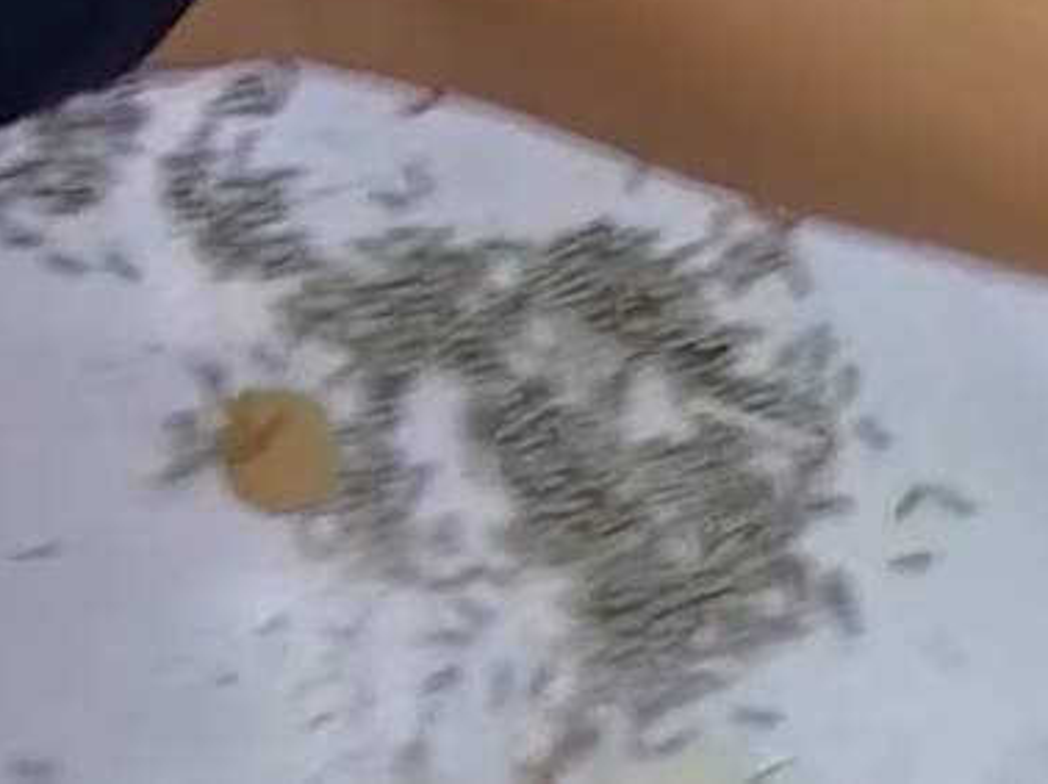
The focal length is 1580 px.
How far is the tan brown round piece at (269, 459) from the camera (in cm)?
36.1
